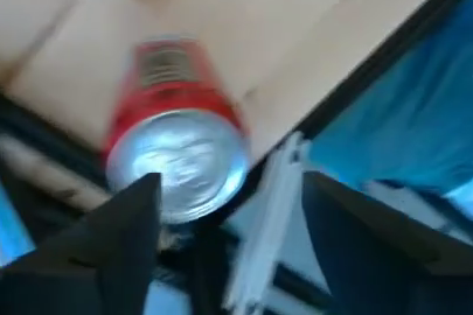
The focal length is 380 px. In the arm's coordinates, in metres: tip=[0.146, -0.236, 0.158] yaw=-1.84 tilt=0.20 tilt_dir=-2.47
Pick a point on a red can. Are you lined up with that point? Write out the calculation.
Red can: at (173, 127)
Where the gripper would land: (208, 122)
Offset right in the image ≈ -0.014 m
Offset up in the image ≈ -0.002 m
Image right, in the arm's axes = (cos(yaw), sin(yaw)) = (cos(-1.84), sin(-1.84)) = (-0.266, -0.964)
Image up, in the arm's axes = (-sin(yaw), cos(yaw)) = (0.964, -0.266)
Move = offset right × image right + offset up × image up = -0.014 × (-0.266, -0.964) + (-0.002) × (0.964, -0.266) = (0.002, 0.014) m
Goal = tip + move = (0.146, -0.236) + (0.002, 0.014) = (0.148, -0.222) m
Length of the move = √(0.002² + 0.014²) = 0.014 m
Lined up (within 0.02 m)? 0.014 < 0.02, so yes
